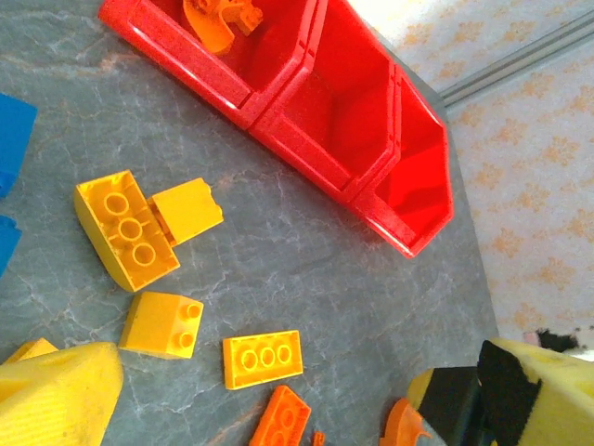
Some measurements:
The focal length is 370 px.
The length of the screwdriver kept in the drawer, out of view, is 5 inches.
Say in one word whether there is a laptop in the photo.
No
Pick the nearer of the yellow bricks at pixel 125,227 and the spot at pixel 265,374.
yellow bricks at pixel 125,227
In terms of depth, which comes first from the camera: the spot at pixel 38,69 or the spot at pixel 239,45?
spot at pixel 38,69
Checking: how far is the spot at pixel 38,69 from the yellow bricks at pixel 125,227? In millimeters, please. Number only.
109
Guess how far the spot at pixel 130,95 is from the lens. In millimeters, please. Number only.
252
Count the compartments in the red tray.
three compartments
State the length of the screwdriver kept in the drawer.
5 inches
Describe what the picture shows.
Yellow, orange and blue toy bricks lie on a grey marbled surface beside a red bin with compartments, with yellow gripper fingers at the lower edges.
